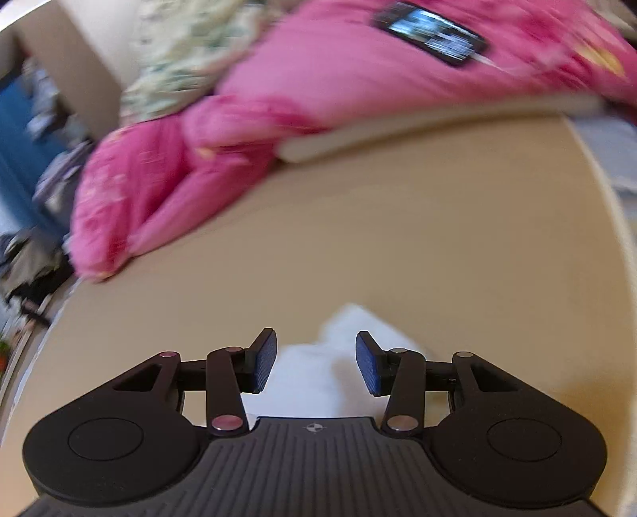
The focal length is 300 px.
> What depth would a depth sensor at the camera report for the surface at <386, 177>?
34.9 cm
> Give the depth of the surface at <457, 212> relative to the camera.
25.3 cm
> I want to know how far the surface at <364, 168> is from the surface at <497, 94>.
21.1 cm
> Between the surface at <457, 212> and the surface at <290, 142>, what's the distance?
36.0 cm
